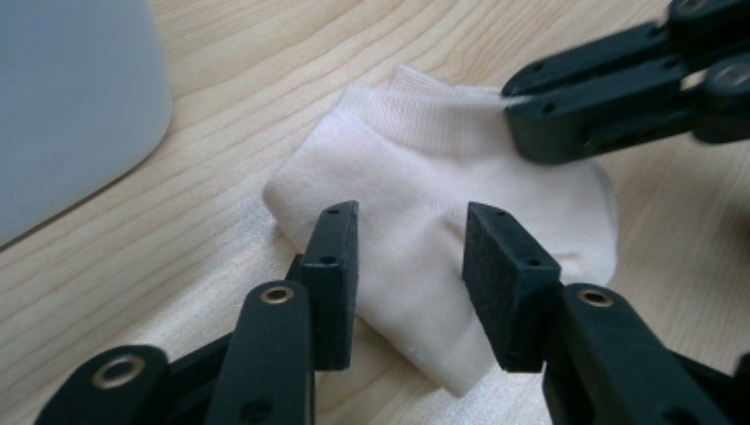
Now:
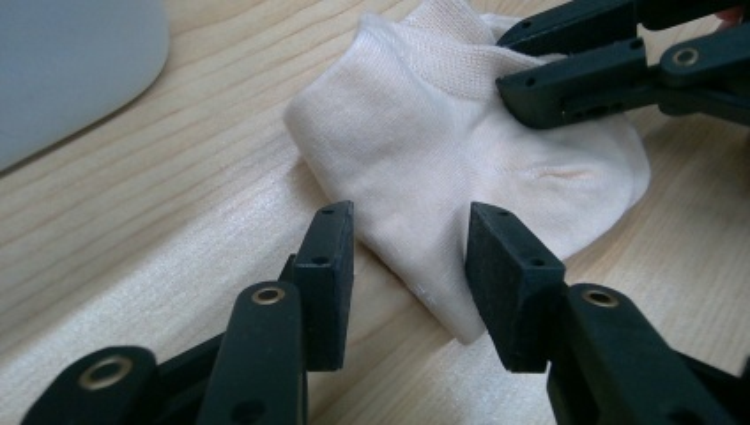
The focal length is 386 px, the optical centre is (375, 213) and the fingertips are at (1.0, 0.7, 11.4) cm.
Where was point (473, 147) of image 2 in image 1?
[450, 204]
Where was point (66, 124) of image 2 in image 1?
[77, 193]
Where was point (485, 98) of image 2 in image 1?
[465, 153]
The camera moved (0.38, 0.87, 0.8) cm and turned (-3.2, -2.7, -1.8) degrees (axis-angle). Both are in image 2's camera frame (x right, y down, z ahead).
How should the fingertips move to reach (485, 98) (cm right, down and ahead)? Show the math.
Same point in image 1: (465, 153)
Lens distortion: small
With the camera's turn undone = (465, 153) rotated by (3.2, 2.7, 1.8) degrees = (488, 133)
Disparity in y = 133 − 98 = 35 px
Pixels from centre = 133 − 213 = -80 px
Depth = (focal length × move down − pixels from centre × move ahead) / disparity = (386 × 0.87 − (-80) × 0.8) / 35 = (335.82 − (-64)) / 35 = 399.82 / 35 = 11.4 cm
Right of the camera = (x − centre x) × depth / focal length = (485 − 375) × 11.4 / 386 = 3.2 cm
Down from the camera = (y − centre y) × depth / focal length = (98 − 213) × 11.4 / 386 = -3.4 cm
Offset = (right, down, depth) − fingertips = (3.2, -3.4, 11.4) − (1.0, 0.7, 11.4) = (2.2, -4.1, 0.0) cm
Between the fingers? no
